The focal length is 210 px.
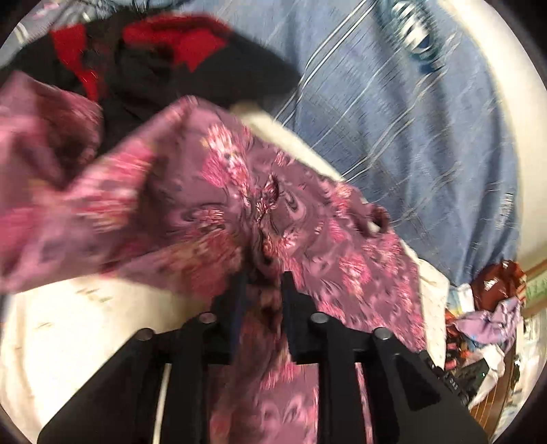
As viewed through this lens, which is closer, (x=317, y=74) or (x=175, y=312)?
(x=175, y=312)

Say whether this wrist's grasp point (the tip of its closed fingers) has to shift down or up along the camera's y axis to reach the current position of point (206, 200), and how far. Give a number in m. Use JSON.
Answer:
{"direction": "up", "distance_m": 0.052}

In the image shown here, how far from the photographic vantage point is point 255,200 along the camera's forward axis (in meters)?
0.172

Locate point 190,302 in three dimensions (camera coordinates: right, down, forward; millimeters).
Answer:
(-47, 47, 117)

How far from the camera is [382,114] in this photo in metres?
0.243

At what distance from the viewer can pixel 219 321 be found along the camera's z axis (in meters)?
0.075

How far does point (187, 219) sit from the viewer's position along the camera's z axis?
0.135 metres

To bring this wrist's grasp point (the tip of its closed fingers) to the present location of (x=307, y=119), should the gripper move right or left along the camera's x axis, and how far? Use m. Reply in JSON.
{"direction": "right", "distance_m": 0.058}

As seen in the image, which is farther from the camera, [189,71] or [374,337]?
[189,71]

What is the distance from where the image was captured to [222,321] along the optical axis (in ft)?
0.250

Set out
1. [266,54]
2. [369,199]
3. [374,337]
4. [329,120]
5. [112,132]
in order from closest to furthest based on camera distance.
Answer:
1. [374,337]
2. [112,132]
3. [266,54]
4. [329,120]
5. [369,199]

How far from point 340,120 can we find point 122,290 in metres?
0.313

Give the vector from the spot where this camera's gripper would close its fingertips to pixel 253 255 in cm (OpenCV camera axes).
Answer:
(-0.9, -1.3, 2.0)

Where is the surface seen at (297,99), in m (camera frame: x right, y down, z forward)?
(0.043, -0.171, 0.250)

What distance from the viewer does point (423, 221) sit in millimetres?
341

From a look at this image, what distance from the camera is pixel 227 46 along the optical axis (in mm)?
171

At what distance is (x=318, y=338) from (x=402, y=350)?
0.111 ft

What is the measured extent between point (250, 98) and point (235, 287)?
8.55 inches

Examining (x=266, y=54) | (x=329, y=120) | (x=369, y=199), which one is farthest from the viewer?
(x=369, y=199)

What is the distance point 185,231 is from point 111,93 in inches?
6.36

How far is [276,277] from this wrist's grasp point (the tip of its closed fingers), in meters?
0.018

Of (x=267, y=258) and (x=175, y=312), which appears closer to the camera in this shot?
(x=175, y=312)

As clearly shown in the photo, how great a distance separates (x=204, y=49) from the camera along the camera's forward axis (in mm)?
165

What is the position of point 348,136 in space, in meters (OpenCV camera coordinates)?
(0.121, -0.131, 0.274)

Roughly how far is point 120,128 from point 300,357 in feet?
0.708

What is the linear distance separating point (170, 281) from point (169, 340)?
0.178ft

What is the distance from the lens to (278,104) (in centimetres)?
25.6
